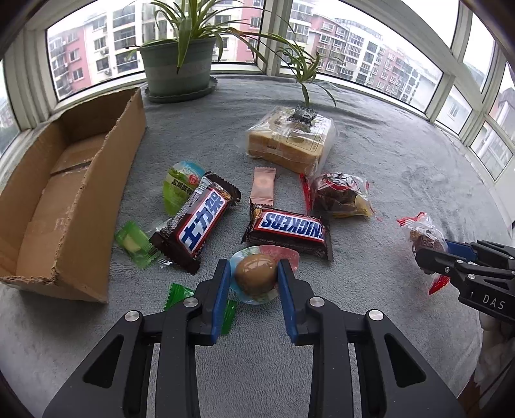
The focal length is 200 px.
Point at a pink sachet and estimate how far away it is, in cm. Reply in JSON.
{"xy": [264, 186], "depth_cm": 18.7}
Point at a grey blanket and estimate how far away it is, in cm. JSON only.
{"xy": [370, 167], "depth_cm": 24.2}
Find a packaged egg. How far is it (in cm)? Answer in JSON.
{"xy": [256, 277], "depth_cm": 10.9}
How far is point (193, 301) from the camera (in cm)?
7.5
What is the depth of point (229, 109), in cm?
28.3
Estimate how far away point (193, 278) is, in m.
0.132
